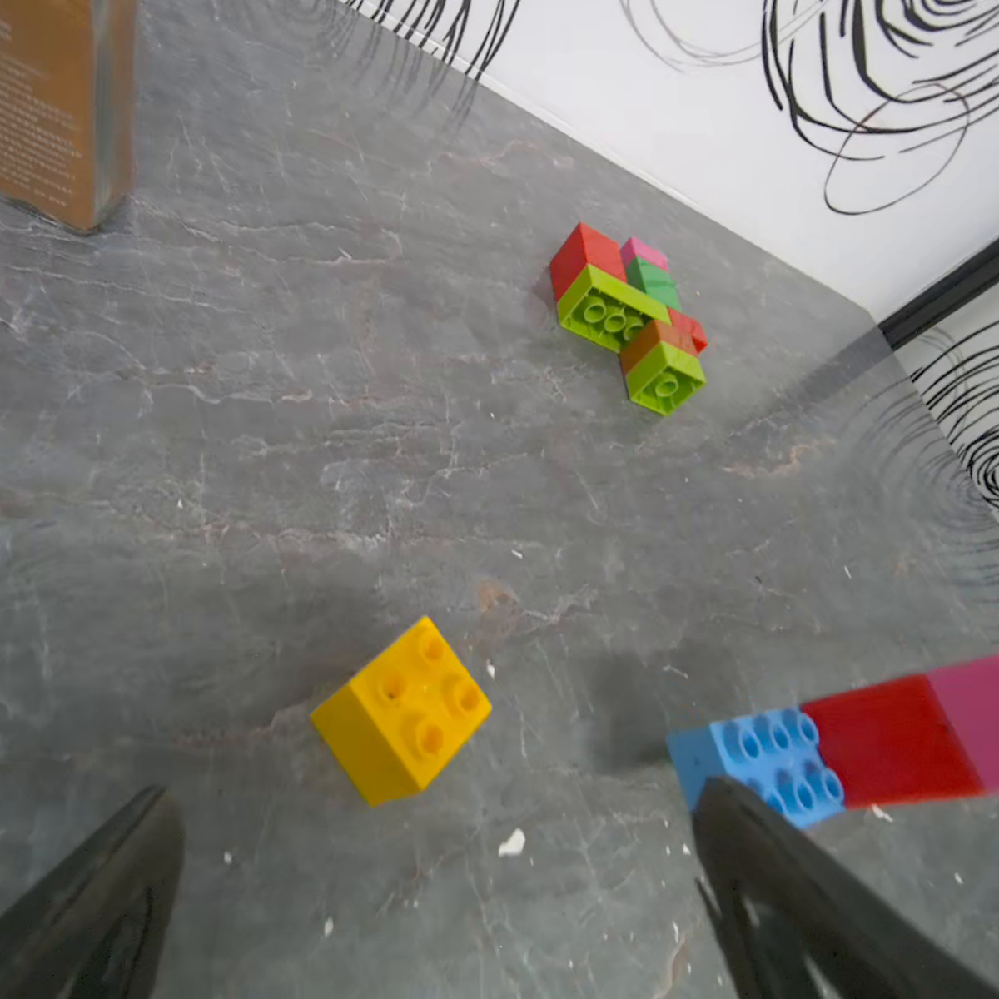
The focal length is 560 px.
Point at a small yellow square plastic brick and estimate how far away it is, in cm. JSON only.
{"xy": [400, 709], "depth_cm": 14.9}
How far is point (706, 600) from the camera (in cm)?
29.5
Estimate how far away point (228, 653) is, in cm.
17.3
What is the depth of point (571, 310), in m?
0.343
